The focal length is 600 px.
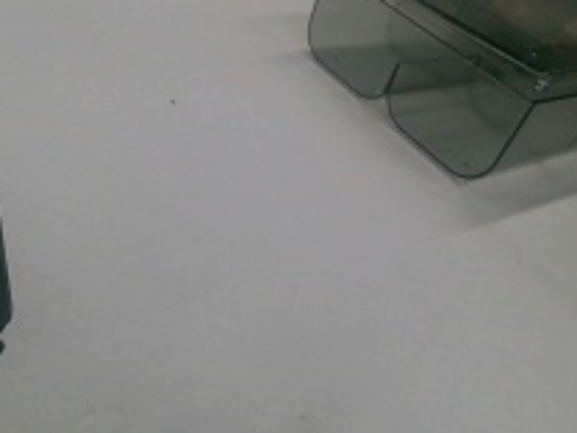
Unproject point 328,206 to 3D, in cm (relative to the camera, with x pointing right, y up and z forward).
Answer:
(1.4, 0.4, 21.8)

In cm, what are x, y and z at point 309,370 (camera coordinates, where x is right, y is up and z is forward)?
(0.5, -4.0, 16.1)

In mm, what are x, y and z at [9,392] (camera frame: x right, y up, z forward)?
(-62, -39, 130)

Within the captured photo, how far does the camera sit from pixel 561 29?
271mm

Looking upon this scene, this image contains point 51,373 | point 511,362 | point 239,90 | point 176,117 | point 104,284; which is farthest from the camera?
point 239,90

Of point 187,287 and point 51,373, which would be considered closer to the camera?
point 51,373

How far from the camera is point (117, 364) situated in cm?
14.4

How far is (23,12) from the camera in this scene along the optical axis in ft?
0.850

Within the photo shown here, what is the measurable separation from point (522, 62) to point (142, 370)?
175 mm

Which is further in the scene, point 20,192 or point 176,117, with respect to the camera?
point 176,117

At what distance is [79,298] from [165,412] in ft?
0.127

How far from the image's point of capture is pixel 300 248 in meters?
0.197

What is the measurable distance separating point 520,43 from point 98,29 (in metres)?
0.181

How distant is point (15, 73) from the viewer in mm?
222

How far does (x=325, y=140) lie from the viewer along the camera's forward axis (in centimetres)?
25.2

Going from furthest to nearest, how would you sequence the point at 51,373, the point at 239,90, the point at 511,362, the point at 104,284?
1. the point at 239,90
2. the point at 511,362
3. the point at 104,284
4. the point at 51,373

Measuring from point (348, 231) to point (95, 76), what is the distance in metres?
0.120

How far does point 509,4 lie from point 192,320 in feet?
0.707

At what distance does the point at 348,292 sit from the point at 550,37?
0.495 feet

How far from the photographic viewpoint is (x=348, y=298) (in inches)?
7.31

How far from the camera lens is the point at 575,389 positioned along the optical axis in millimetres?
186

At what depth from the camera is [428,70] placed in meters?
0.257

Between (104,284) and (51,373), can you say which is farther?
(104,284)
